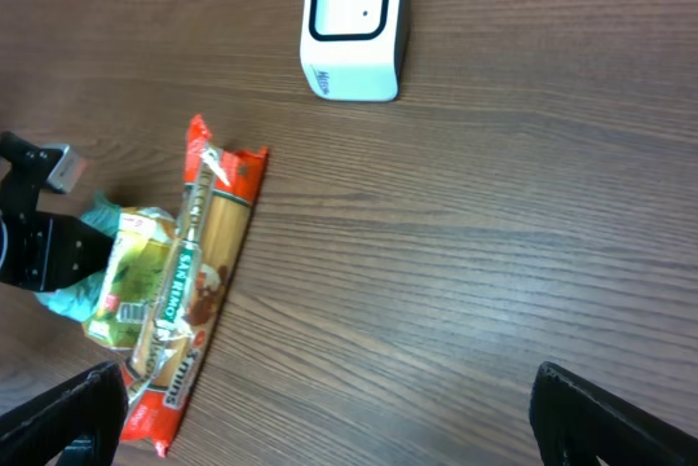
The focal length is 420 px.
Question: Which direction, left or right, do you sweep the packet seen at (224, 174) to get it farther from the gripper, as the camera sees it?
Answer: Left.

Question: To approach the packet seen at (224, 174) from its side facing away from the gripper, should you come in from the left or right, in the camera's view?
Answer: Left.

